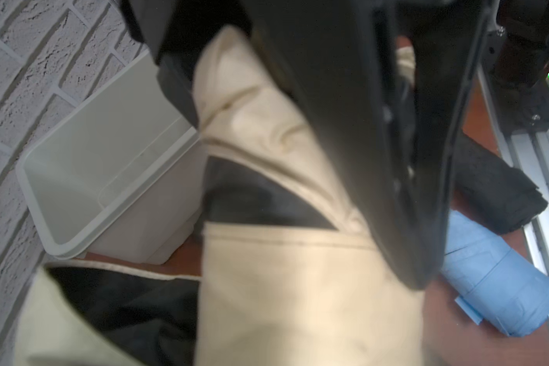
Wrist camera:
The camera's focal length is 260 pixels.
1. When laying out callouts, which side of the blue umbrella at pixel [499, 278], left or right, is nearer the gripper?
left
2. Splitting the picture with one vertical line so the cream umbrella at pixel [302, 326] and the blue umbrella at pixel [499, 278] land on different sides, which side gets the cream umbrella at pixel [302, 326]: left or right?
left
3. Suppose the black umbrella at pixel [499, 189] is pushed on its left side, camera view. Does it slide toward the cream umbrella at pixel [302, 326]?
no
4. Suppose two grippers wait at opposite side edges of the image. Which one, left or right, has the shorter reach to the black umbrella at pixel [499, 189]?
right
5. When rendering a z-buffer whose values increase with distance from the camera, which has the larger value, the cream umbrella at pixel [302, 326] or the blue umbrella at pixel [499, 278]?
the blue umbrella
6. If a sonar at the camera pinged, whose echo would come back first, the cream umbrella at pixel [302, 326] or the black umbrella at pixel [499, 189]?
the cream umbrella
